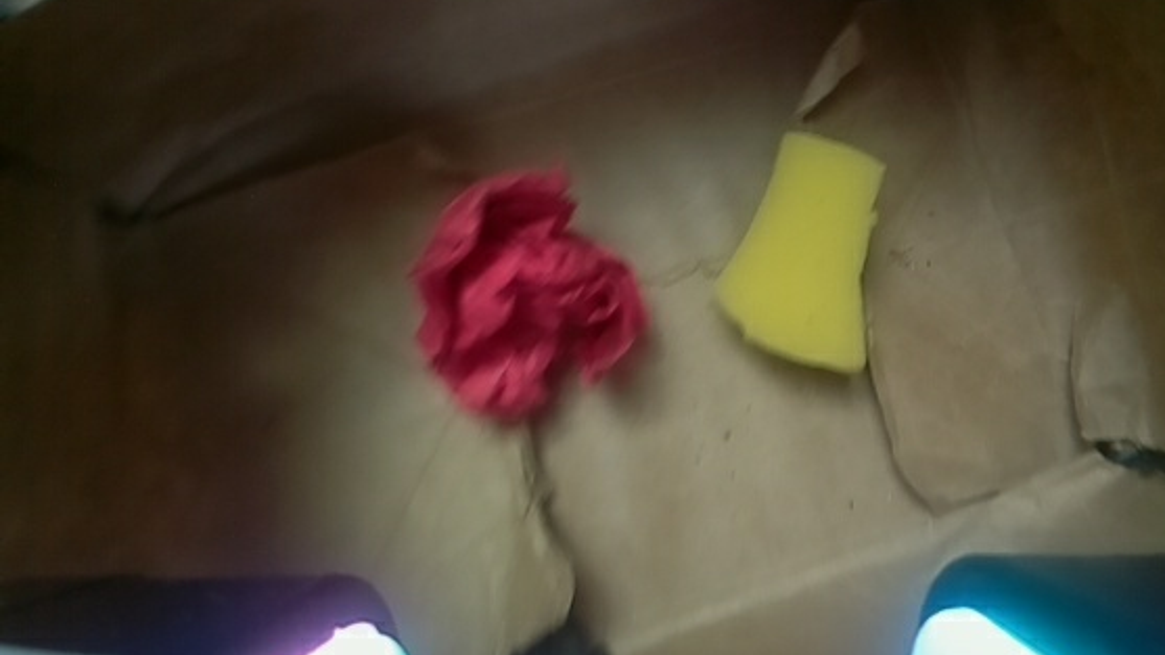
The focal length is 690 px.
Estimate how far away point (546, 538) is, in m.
0.181
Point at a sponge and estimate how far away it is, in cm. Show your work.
Location: (787, 287)
Opposite edges: (787, 357), (809, 135)
Apparent size = sqrt((809 - 787)^2 + (357 - 135)^2) = 223 px
Real size ≈ 5.6 cm
Distance = focal length * real size / apparent size = 690 * 5.6 / 223 = 17.3 cm
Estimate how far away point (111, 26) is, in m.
0.133
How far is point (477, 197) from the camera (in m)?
0.149
